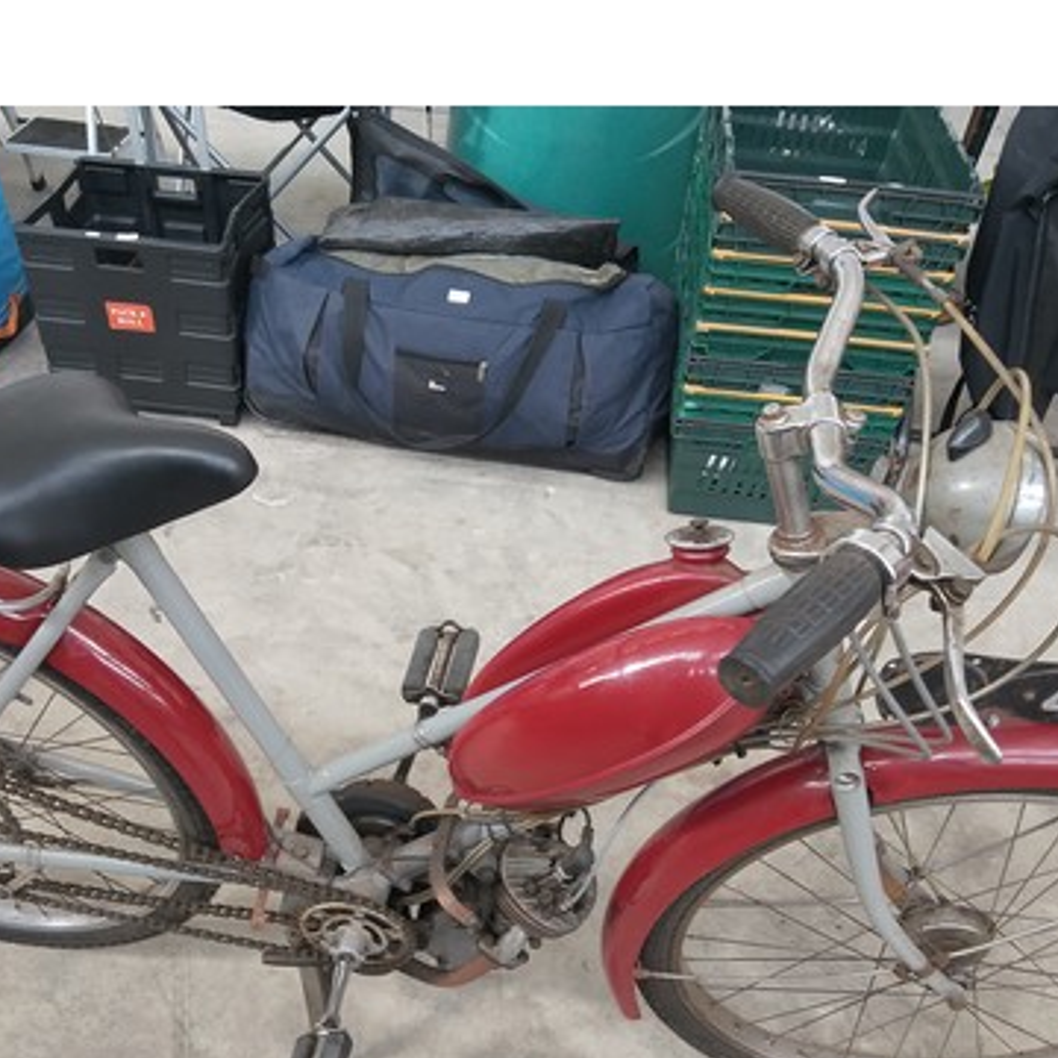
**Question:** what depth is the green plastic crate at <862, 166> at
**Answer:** I'd estimate 2433mm.

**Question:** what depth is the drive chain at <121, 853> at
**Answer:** I'd estimate 1549mm.

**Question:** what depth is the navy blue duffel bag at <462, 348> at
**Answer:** I'd estimate 2232mm.

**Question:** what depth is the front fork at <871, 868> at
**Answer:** I'd estimate 1349mm.

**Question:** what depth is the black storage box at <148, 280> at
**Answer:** I'd estimate 2283mm.

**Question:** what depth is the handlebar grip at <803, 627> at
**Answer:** I'd estimate 1002mm.

